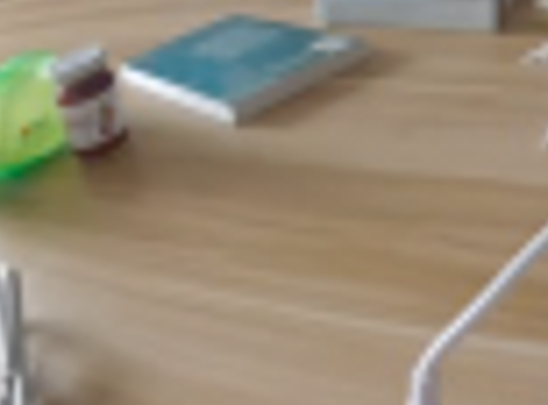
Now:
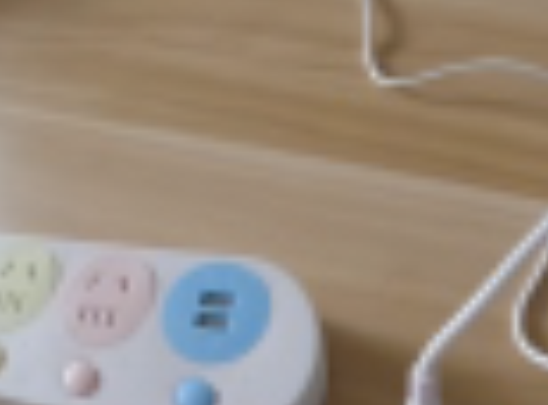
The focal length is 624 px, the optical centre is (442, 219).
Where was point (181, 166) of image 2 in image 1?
out of view
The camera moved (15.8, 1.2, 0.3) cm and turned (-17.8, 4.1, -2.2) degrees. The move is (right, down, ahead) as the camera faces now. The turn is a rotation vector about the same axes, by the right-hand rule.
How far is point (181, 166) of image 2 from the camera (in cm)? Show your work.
In image 1: out of view, so can't triangulate
Estimated depth: about 28.8 cm
